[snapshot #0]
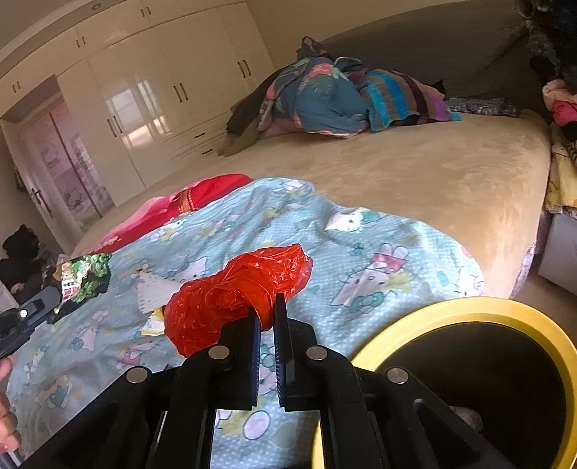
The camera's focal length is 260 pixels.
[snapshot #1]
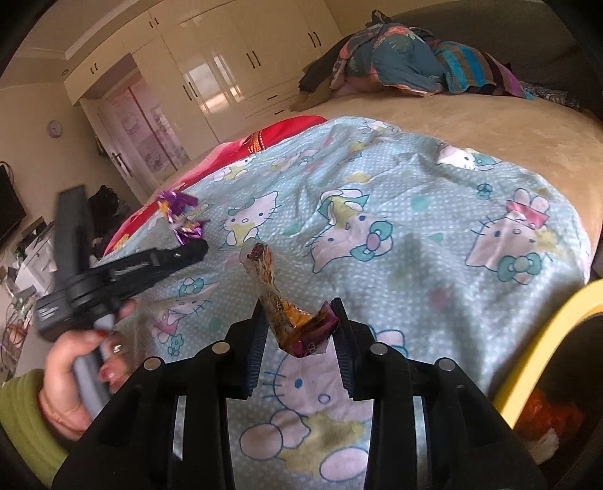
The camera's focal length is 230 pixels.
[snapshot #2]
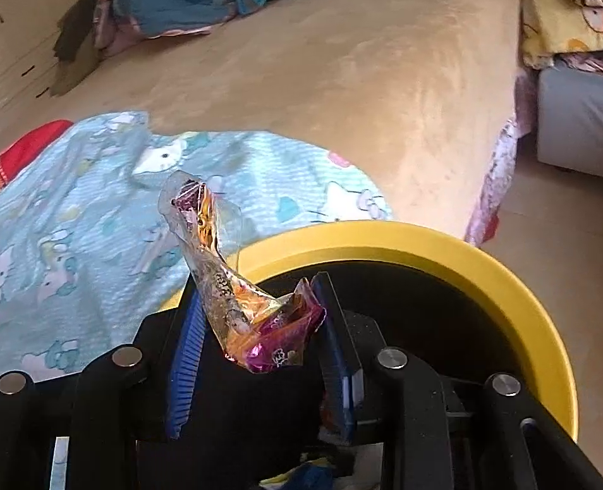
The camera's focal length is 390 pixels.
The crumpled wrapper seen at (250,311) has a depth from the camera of 109 millimeters.
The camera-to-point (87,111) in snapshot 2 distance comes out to 929 millimeters.
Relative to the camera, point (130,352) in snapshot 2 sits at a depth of 79 millimeters.
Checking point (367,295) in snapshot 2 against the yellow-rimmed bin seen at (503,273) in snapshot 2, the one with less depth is the yellow-rimmed bin seen at (503,273) in snapshot 2.
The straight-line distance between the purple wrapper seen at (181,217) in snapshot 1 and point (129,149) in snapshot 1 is 3541 millimeters.
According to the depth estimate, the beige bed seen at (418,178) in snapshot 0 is 552 millimeters from the camera.
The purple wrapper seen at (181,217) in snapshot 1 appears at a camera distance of 207 millimeters.
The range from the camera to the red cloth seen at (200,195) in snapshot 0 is 806 millimeters.
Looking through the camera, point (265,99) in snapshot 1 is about 2288 millimeters away.
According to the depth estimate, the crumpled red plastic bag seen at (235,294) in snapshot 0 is 110 millimeters from the camera.
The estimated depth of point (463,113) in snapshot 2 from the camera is 499 millimeters.
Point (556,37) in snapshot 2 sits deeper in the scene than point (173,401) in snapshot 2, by 476 millimeters.
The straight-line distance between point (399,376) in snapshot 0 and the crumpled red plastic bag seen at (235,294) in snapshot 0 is 75 millimeters.
